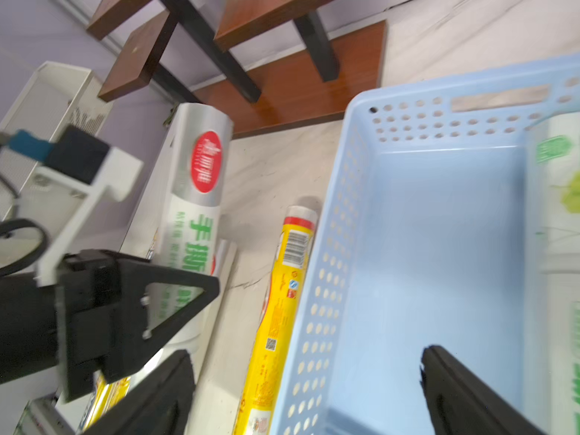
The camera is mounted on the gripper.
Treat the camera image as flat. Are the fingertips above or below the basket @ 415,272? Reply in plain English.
The fingertips appear below the basket @ 415,272 in the camera image.
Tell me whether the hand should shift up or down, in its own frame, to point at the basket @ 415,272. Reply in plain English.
In the tool frame, pointing straight at the basket @ 415,272 requires the gripper to move down.
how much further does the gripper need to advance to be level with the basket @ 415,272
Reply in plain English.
Counting only the direction the gripper points, the basket @ 415,272 is ahead of the jaw tips by 142 mm.
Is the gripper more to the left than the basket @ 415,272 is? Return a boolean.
True
